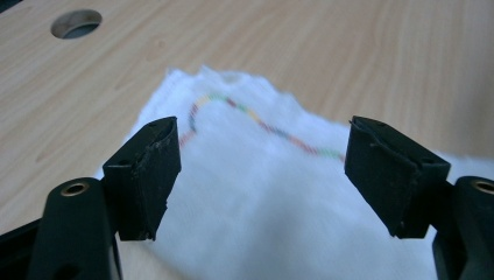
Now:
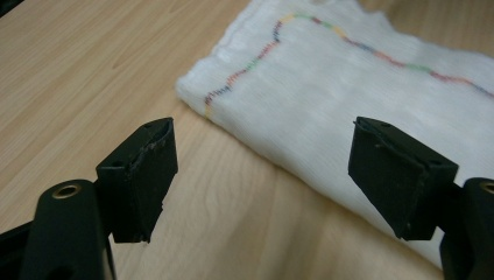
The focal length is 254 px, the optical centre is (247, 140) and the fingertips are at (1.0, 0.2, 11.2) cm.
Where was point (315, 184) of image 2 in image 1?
out of view
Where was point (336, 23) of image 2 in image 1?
[250, 106]
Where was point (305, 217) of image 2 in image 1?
out of view
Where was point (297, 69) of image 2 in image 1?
[217, 168]
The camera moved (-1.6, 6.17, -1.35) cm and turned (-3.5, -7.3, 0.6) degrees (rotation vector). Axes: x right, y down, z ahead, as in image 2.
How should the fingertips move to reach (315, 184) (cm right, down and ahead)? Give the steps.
Same point in image 1: out of view, so can't triangulate
Depth by eye ≈ 14.1 cm
Right of the camera = (x - centre x) * depth / focal length = (315 - 247) * 14.1 / 254 = 3.8 cm
Down from the camera = (y - centre y) * depth / focal length = (184 - 140) * 14.1 / 254 = 2.4 cm
From the fingertips = (right, down, depth) - fingertips = (3.8, 2.4, 14.1) - (1.0, 0.2, 11.2) = (2.8, 2.2, 2.9) cm
If I closed now, would that point be between the fingertips? no
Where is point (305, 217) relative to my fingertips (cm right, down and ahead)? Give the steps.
Same point in image 1: out of view, so can't triangulate
Depth by eye ≈ 13.4 cm
Right of the camera = (x - centre x) * depth / focal length = (305 - 247) * 13.4 / 254 = 3.1 cm
Down from the camera = (y - centre y) * depth / focal length = (217 - 140) * 13.4 / 254 = 4.1 cm
From the fingertips = (right, down, depth) - fingertips = (3.1, 4.1, 13.4) - (1.0, 0.2, 11.2) = (2.1, 3.9, 2.2) cm
If I closed now, would that point be between the fingertips? no
